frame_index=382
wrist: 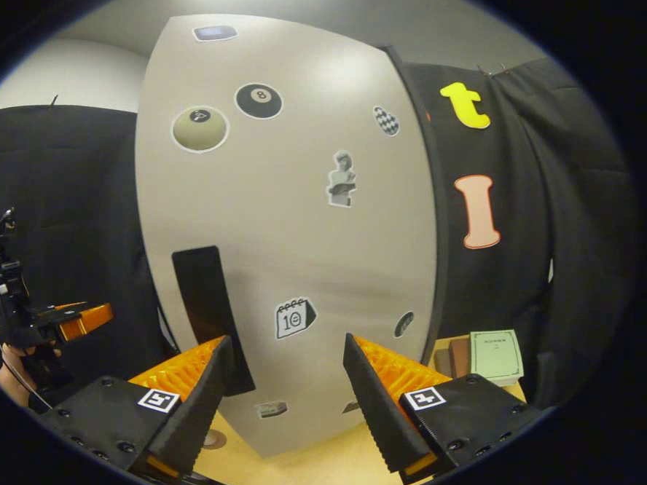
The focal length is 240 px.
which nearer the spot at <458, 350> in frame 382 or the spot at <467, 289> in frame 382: The spot at <458, 350> in frame 382
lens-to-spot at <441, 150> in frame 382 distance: 754 millimeters
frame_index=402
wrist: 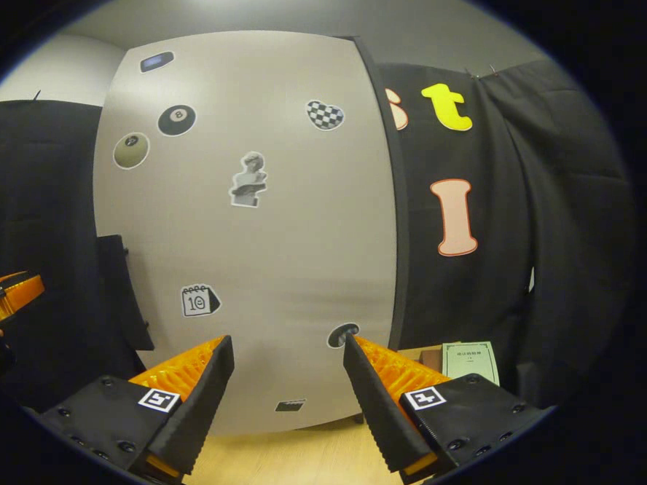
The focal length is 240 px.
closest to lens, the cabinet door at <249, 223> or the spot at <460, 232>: The cabinet door at <249, 223>
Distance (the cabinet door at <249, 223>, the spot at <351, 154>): 150 millimeters
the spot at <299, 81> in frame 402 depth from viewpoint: 227 millimeters
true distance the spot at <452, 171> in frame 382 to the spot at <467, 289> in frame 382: 521 millimeters
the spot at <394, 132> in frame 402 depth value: 268 millimeters
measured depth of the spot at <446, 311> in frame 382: 817 millimeters
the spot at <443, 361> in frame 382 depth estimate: 599 millimeters
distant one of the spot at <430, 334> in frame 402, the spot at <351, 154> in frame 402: The spot at <430, 334> in frame 402
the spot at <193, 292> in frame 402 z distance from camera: 238 millimeters
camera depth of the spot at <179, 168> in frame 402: 220 millimeters
